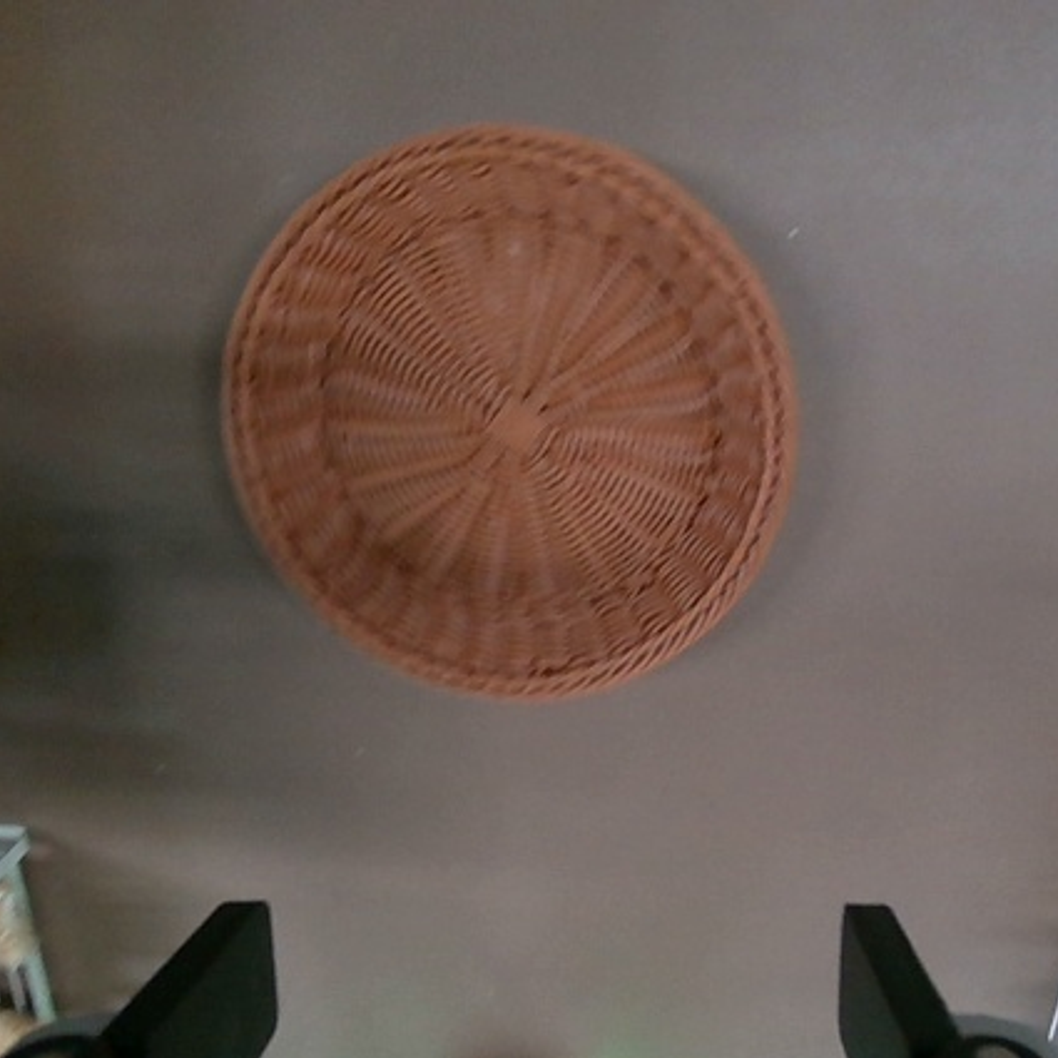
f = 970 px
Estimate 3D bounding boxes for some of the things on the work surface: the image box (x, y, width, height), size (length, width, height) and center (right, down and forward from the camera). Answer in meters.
round wicker basket: [224, 127, 573, 573]; [0.283, 0.281, 0.060]; [-0.006, -0.052, 0.529] m

